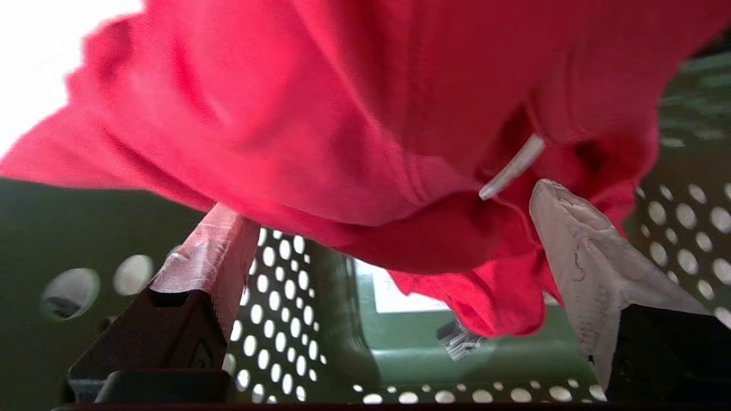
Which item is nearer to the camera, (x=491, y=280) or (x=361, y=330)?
(x=491, y=280)

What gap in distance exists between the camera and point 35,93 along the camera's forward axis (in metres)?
0.441

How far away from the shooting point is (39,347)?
0.414 feet

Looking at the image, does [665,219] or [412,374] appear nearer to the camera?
[665,219]

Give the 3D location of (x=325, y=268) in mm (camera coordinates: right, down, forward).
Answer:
(-45, 70, 413)

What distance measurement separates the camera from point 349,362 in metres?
0.411

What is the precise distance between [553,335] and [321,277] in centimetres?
25.9

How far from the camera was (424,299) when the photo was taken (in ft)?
1.362

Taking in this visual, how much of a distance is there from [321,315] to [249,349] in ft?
0.459

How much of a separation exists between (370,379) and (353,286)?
0.103 meters

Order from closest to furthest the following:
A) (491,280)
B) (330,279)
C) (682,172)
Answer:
(682,172)
(491,280)
(330,279)

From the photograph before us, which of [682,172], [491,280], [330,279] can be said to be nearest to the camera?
[682,172]

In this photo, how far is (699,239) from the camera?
28.2 cm

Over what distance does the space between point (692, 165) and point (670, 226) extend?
0.215 ft

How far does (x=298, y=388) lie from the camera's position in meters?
0.334

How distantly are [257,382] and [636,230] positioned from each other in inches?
14.27

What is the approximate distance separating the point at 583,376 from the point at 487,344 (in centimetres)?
9.5

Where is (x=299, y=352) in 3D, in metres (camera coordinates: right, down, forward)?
(-0.062, 0.138, 0.346)

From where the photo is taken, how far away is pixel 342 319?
42.1 centimetres

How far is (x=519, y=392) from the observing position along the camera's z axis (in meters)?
0.363

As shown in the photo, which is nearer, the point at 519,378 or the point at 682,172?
the point at 682,172

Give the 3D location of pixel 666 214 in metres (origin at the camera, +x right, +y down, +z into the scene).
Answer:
(0.257, 0.008, 0.312)

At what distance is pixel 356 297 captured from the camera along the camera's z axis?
421 millimetres
